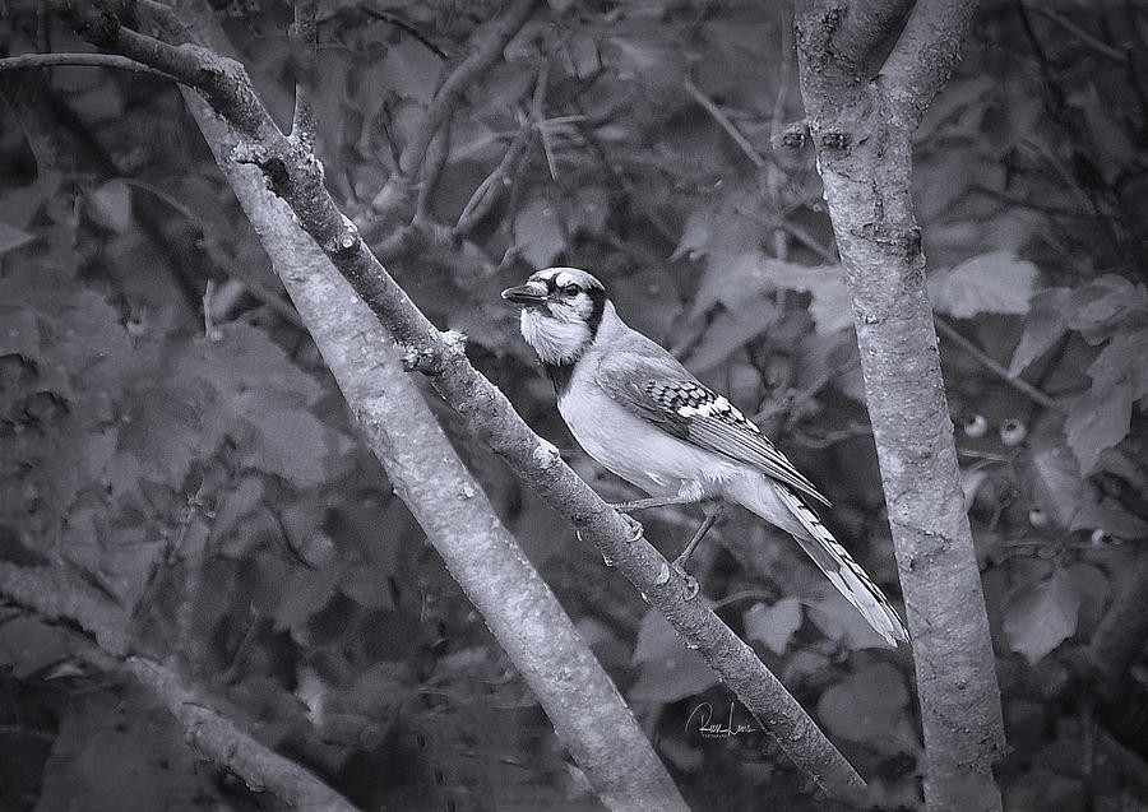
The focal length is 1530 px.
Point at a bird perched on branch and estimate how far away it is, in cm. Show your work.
Pixel: (675, 428)
Endpoints: (503, 291), (905, 631)
Size in the image = sqrt((905 - 503)^2 + (631 - 291)^2) = 527 px
True size: about 26.7 cm
Depth = focal length * true size / size in the image = 1530 * 26.7 / 527 = 77.5 cm
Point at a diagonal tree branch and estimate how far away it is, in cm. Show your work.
Pixel: (456, 505)
Endpoints: (190, 92), (649, 806)
Size in the image = sqrt((649 - 190)^2 + (806 - 92)^2) = 849 px
True size: about 39.1 cm
Depth = focal length * true size / size in the image = 1530 * 39.1 / 849 = 70.5 cm
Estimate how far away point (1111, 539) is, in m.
0.72
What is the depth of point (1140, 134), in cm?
74.4
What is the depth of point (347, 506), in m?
0.76
